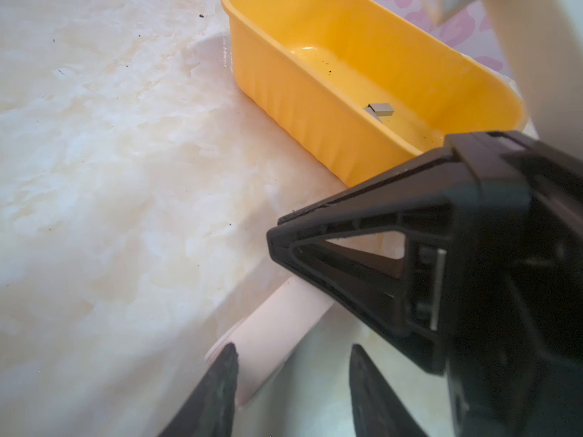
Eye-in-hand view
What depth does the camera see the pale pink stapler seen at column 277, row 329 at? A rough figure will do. Approx. 4 in
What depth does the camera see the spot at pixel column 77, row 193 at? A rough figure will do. Approx. 6 in
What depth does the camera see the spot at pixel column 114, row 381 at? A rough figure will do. Approx. 4 in
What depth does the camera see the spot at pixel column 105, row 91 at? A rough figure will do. Approx. 8 in
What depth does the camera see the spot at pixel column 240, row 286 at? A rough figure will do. Approx. 6 in
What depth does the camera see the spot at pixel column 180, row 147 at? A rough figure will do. Approx. 7 in
